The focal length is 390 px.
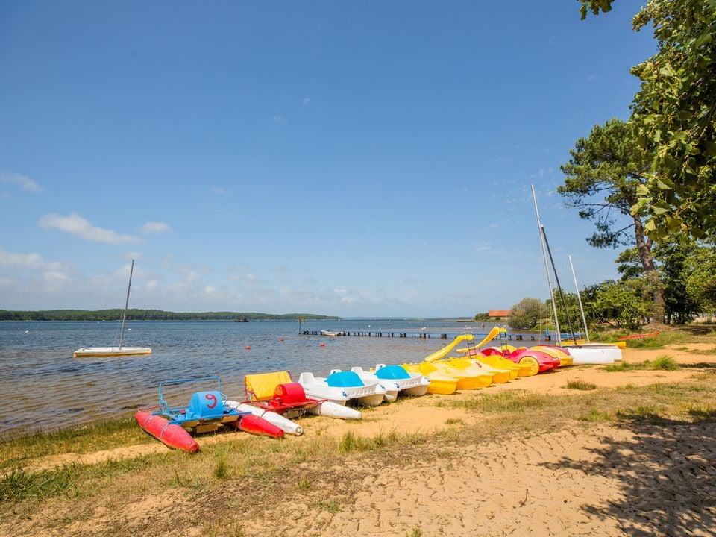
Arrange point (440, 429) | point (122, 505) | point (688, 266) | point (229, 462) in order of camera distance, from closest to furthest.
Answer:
point (122, 505) < point (229, 462) < point (440, 429) < point (688, 266)

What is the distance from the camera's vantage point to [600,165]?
98.6 feet

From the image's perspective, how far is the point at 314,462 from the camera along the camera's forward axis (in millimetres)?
7469

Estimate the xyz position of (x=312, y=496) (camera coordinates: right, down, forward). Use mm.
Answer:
(-694, 3447, 5852)

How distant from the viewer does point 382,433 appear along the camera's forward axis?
31.0 ft

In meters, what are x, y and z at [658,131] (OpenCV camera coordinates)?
(2.38, -1.08, 3.06)

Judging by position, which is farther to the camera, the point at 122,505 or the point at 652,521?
the point at 122,505

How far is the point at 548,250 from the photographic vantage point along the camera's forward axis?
28625mm

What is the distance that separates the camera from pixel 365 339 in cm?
6744

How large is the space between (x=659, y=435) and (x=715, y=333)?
3107cm

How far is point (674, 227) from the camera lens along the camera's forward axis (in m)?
2.78

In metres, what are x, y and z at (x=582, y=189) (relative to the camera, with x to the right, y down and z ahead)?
(18.17, -6.42, 31.25)

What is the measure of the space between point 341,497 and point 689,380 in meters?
13.7

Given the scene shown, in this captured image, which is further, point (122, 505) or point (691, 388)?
point (691, 388)

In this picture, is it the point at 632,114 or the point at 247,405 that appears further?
the point at 247,405

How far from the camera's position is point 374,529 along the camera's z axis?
4840mm

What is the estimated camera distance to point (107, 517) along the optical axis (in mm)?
5582

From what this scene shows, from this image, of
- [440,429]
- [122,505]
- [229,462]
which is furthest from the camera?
[440,429]

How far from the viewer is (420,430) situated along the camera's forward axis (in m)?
9.81

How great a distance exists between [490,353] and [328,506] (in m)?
19.1

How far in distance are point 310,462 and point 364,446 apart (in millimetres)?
1305

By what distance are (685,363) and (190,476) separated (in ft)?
67.4

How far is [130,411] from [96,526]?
38.2 feet
